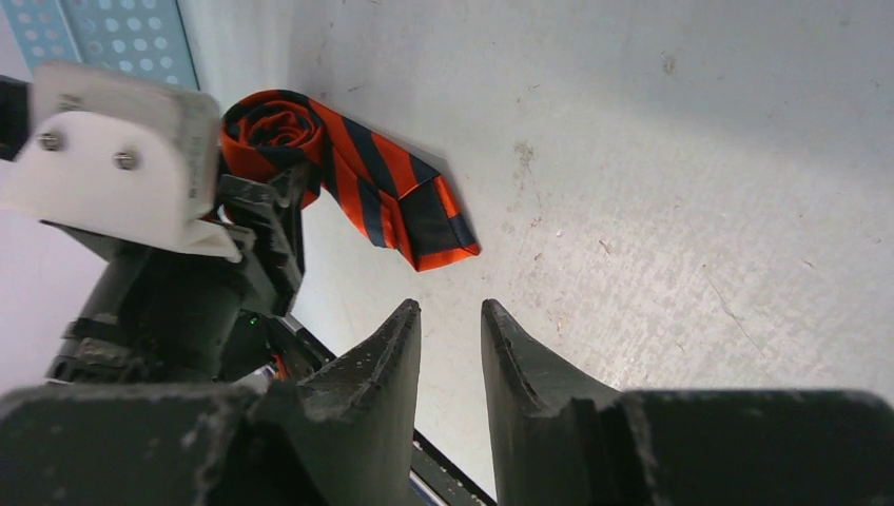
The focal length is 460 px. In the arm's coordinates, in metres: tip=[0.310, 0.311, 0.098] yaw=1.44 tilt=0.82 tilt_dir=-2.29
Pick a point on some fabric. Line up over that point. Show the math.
Fabric: at (392, 194)
Where the gripper would land: (579, 227)
Error right in the picture ≈ -0.116 m
Error up in the picture ≈ -0.007 m (measured parallel to the ground, though from here the point appears above the landing spot)
Picture right, in the arm's axes = (cos(yaw), sin(yaw)) = (cos(1.44), sin(1.44)) = (0.130, 0.991)
Picture up, in the arm's axes = (-sin(yaw), cos(yaw)) = (-0.991, 0.130)
Move = error right × picture right + error up × picture up = -0.116 × (0.130, 0.991) + (-0.007) × (-0.991, 0.130) = (-0.008, -0.116) m
Goal = tip + move = (0.310, 0.311) + (-0.008, -0.116) = (0.302, 0.195) m
Length of the move = √((-0.008)² + (-0.116)²) = 0.116 m
Lined up before moving (within 0.02 m)? 0.116 ≥ 0.02, so no
